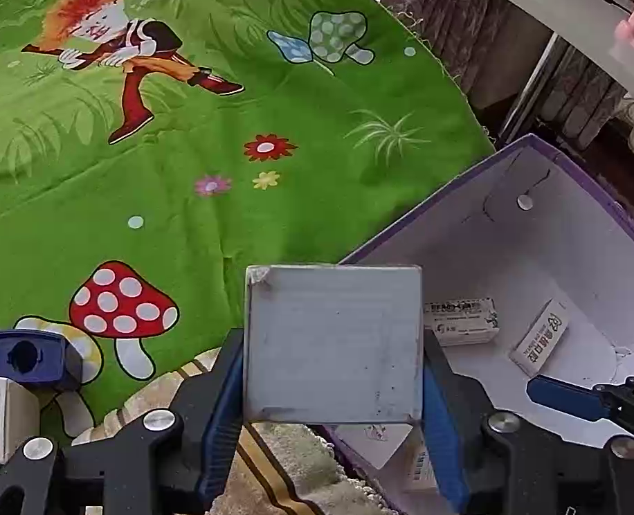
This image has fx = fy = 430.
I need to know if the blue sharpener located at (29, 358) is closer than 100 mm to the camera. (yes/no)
no

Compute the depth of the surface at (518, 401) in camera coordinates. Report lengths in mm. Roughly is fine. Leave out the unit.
331

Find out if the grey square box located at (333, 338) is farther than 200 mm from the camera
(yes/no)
no

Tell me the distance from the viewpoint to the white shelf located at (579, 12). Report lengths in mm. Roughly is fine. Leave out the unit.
366

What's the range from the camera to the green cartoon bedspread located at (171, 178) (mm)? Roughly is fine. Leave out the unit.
270

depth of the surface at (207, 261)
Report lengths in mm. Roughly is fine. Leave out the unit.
241

